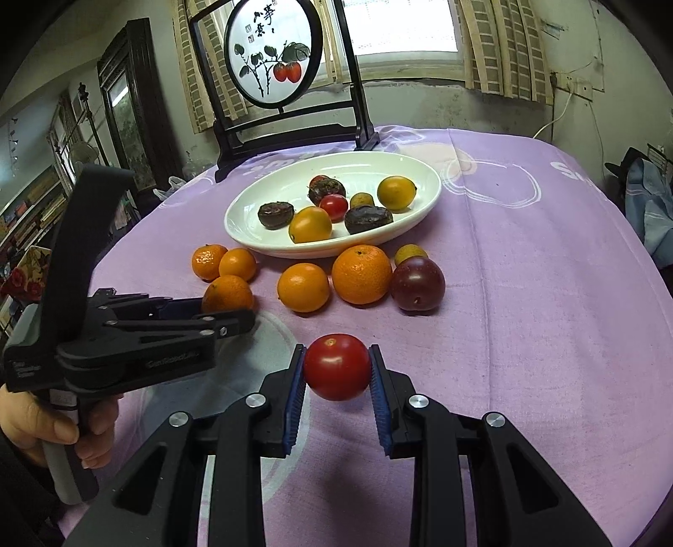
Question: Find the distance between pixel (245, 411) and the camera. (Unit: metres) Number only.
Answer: 0.069

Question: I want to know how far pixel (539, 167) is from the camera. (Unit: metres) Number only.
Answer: 0.295

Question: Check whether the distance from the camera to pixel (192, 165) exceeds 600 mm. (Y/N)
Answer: Y.

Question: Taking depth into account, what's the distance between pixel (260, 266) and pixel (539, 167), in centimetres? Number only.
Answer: 44.9

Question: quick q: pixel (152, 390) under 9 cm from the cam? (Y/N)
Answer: N.

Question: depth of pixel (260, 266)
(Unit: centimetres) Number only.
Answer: 25.2

